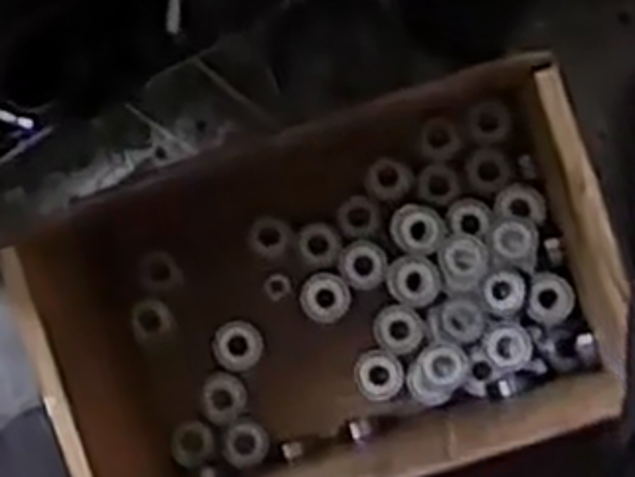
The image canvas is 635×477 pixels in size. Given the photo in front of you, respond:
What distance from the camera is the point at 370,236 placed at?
940mm

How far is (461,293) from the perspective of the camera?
932 millimetres

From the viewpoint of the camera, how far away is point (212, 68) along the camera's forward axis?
3.190 ft

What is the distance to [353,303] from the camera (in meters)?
0.945

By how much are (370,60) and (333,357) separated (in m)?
0.197

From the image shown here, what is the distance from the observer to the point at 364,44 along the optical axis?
96.9 centimetres

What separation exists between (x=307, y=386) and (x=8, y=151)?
0.246 meters

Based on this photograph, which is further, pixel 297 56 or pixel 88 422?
pixel 297 56

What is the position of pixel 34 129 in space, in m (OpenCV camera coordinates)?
(-0.182, -0.070, 0.936)

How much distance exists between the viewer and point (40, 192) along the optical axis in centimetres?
99.7

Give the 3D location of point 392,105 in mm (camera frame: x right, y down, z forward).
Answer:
(40, -71, 786)

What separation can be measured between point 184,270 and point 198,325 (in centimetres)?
3.7

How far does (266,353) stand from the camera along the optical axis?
3.109ft

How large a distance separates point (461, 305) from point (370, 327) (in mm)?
60

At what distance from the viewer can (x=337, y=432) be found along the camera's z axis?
3.091ft

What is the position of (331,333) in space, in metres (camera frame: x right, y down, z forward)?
(0.009, 0.061, 0.949)

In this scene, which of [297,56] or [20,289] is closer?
[20,289]

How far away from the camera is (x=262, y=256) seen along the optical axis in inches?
37.16

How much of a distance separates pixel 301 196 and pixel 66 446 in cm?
24.6

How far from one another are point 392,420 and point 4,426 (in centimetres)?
26.1
